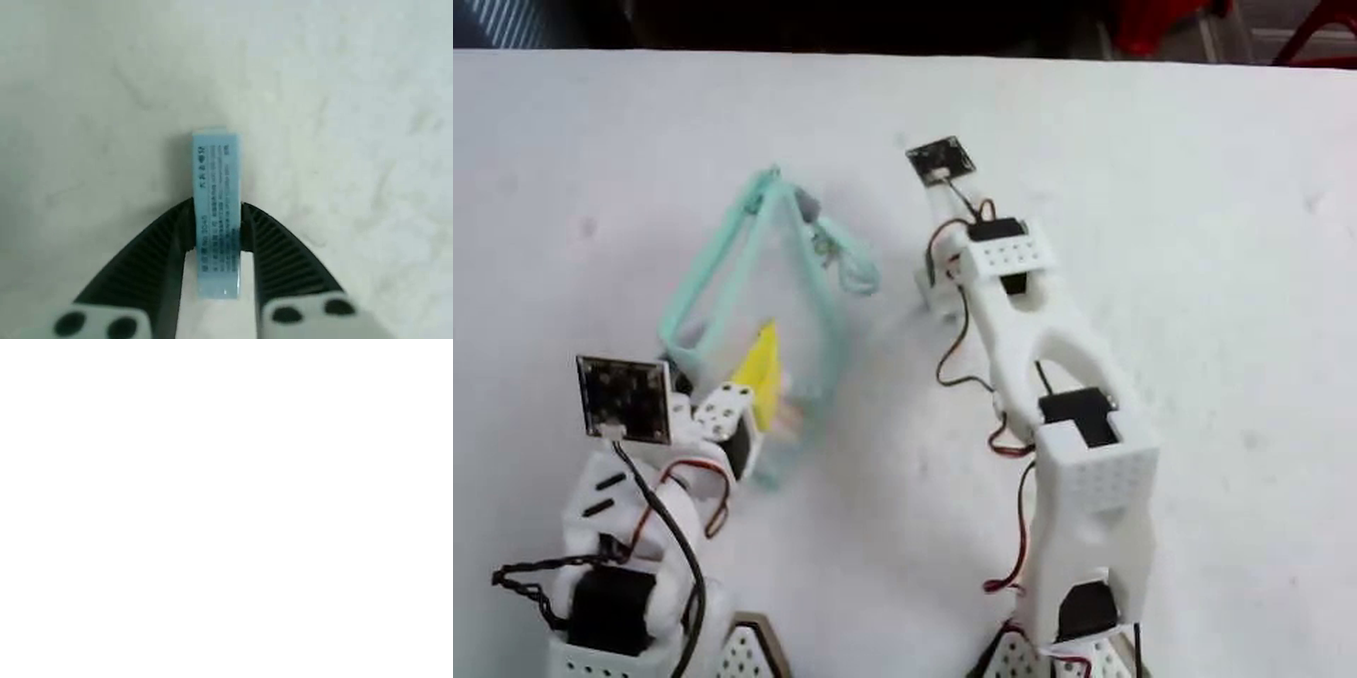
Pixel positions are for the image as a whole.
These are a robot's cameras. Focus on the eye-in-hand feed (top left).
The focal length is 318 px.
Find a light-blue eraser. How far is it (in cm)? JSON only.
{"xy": [217, 205], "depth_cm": 12.2}
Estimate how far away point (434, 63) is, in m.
0.13
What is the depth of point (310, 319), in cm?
7.4
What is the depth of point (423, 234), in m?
0.14
